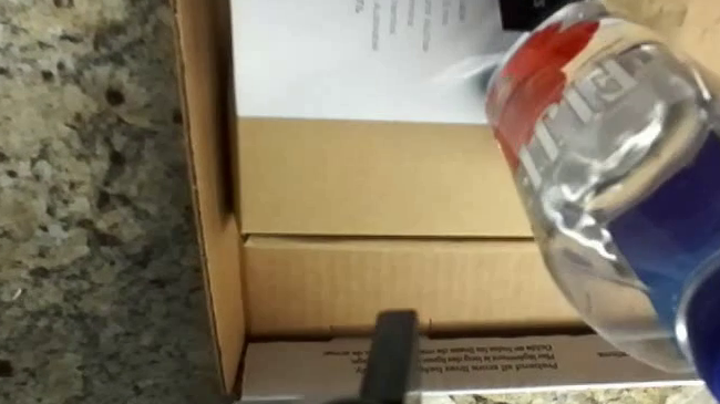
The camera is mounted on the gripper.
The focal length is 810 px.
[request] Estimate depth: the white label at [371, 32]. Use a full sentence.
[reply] The white label at [371, 32] is at a depth of 0.288 m.
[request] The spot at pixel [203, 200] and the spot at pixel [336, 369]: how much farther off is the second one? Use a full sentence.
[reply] How much farther the spot at pixel [336, 369] is than the spot at pixel [203, 200] from the camera: 0.049 m.
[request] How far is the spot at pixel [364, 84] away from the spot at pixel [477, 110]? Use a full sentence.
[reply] The real-world distance between the spot at pixel [364, 84] and the spot at pixel [477, 110] is approximately 0.042 m.
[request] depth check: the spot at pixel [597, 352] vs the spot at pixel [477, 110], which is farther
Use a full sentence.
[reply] For the spot at pixel [597, 352] versus the spot at pixel [477, 110], the deeper object is the spot at pixel [597, 352].
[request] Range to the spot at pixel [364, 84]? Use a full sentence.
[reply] The depth of the spot at pixel [364, 84] is 0.295 m.
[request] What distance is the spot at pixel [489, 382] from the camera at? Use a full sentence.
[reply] Seen from the camera, the spot at pixel [489, 382] lies at a depth of 0.343 m.
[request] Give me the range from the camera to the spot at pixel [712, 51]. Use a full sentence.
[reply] In this image, the depth of the spot at pixel [712, 51] is roughly 0.319 m.
